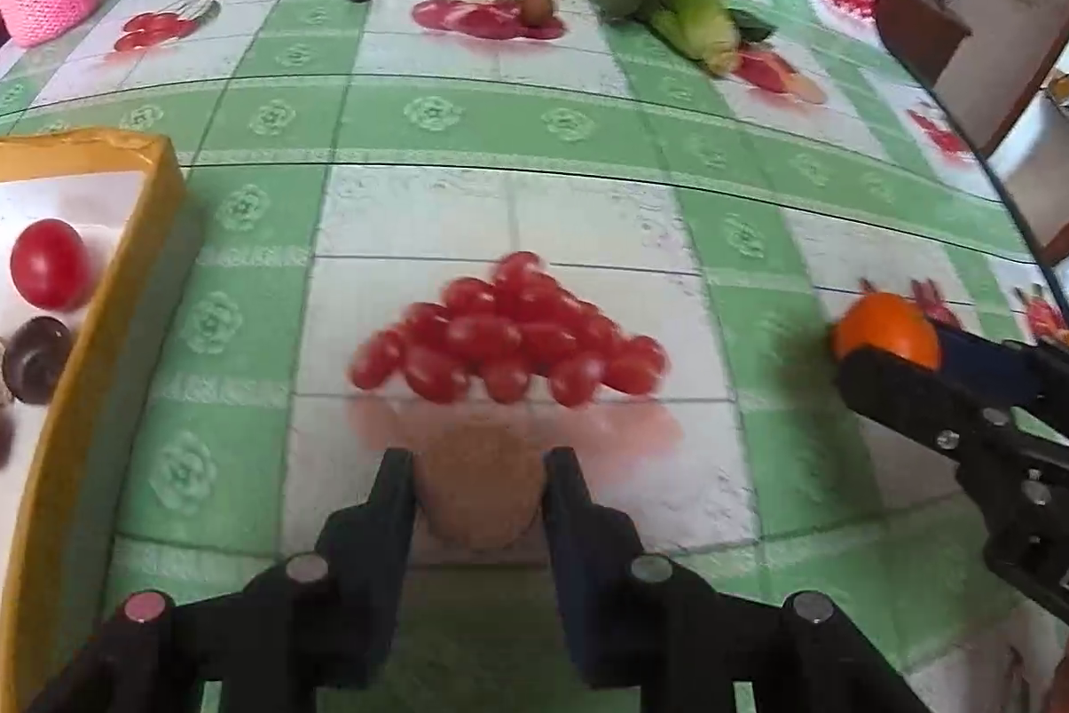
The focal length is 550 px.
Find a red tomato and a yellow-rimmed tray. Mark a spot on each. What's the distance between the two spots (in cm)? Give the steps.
Red tomato: pixel (432, 375), depth: about 15.4 cm
Yellow-rimmed tray: pixel (48, 510), depth: about 8.2 cm
Offset in the image plane: about 8.0 cm
Depth offset = 15.4 - 8.2 = 7.2 cm
Total distance = sqrt(offset in the image plane^2 + depth offset^2) = sqrt(8.0^2 + 7.2^2) = 10.8 cm
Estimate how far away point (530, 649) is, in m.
0.118
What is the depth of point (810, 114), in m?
0.271
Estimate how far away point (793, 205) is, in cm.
21.8
